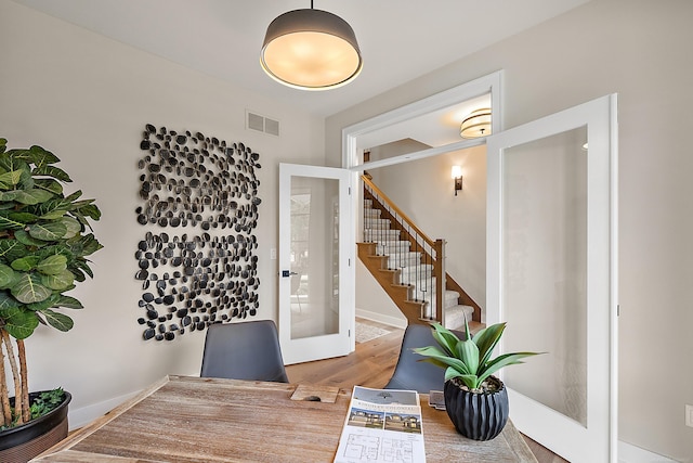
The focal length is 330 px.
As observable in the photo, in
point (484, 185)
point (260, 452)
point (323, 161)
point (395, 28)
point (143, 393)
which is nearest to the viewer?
point (260, 452)

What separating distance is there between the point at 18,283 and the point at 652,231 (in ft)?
10.0

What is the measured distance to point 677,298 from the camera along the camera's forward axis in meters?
1.72

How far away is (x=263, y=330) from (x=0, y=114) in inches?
81.1

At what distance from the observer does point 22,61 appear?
2.08m

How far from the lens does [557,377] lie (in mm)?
2094

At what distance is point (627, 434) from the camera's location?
1.86m

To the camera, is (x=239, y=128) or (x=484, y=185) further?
(x=484, y=185)

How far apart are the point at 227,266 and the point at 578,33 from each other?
3.13 m

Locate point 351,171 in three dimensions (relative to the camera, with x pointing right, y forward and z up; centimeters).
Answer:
(5, 370, 66)

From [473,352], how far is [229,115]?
2947 mm

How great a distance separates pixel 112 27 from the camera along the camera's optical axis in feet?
7.54

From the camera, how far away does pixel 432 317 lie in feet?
14.6

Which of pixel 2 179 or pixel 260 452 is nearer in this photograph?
pixel 260 452

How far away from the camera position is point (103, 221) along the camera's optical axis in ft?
7.80

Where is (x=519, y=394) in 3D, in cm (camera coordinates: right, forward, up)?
(116, 222, -109)

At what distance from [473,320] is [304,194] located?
3.23 metres

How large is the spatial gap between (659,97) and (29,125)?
370 cm

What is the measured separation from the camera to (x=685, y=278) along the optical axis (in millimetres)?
1694

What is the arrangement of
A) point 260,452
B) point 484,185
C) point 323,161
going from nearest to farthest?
point 260,452, point 323,161, point 484,185

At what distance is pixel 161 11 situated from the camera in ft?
6.97

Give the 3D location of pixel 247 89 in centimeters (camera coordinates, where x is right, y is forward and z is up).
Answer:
(-96, 322, 138)

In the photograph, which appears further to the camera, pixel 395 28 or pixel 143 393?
pixel 395 28
